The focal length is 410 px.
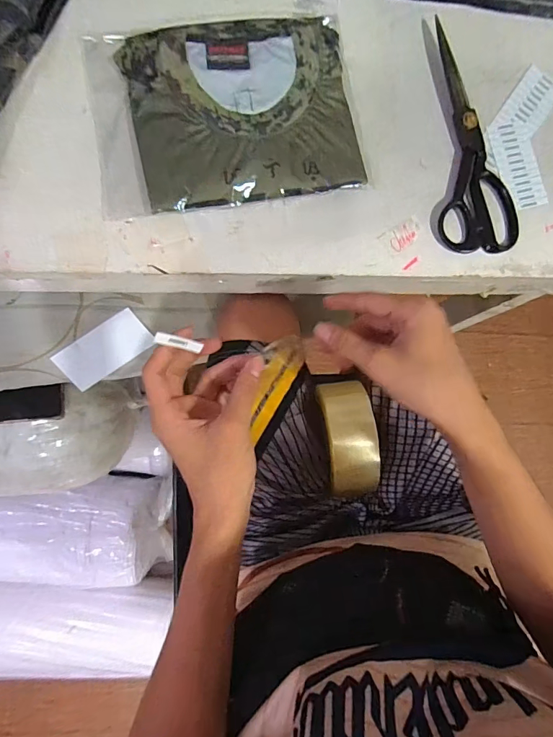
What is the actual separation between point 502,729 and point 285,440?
27.8cm

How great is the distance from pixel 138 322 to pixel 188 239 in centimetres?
32.2

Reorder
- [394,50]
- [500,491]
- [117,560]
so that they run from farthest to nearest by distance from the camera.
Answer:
1. [117,560]
2. [394,50]
3. [500,491]

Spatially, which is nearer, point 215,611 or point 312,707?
point 312,707

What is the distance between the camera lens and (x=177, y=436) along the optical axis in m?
0.293

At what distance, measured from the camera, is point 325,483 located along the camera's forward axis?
17.90 inches

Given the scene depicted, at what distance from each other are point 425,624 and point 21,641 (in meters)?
1.107

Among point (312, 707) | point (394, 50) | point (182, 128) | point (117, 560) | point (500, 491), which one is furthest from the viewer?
point (117, 560)

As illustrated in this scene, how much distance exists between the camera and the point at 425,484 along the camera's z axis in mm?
433

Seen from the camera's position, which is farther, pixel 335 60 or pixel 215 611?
pixel 335 60

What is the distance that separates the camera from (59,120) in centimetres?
40.8

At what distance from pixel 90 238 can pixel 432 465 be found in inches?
16.24

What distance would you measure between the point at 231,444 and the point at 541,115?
46.9cm

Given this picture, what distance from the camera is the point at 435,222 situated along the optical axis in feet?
1.367

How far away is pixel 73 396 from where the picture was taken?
2.582ft

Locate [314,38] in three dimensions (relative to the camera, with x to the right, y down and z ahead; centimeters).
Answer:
(3.8, -32.3, 41.8)

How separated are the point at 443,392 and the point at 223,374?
171 mm

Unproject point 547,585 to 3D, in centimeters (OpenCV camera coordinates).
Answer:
(21.1, 16.9, 30.9)

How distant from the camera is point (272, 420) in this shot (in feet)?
1.448

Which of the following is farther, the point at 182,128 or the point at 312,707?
the point at 182,128

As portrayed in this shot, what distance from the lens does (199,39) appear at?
1.327 feet

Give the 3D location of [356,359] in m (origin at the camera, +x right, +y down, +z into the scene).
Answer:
(0.060, -0.006, 0.306)

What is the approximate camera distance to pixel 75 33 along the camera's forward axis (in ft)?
1.375
